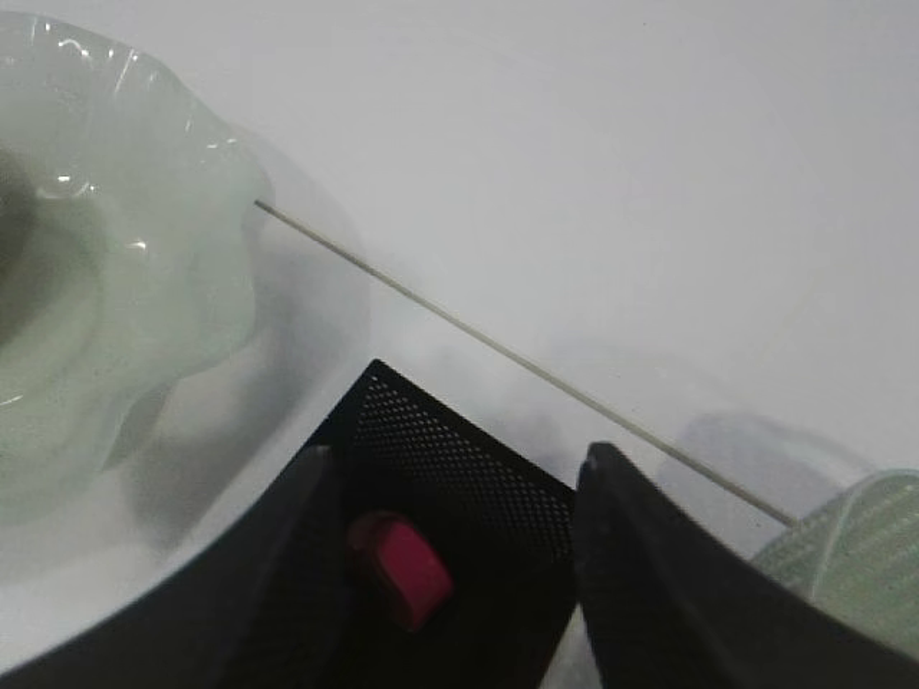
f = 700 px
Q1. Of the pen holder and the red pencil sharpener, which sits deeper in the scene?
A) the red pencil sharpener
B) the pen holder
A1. A) the red pencil sharpener

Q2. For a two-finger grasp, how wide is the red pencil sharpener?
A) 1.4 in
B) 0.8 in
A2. B) 0.8 in

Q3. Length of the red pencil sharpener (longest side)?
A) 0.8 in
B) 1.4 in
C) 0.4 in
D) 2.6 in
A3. B) 1.4 in

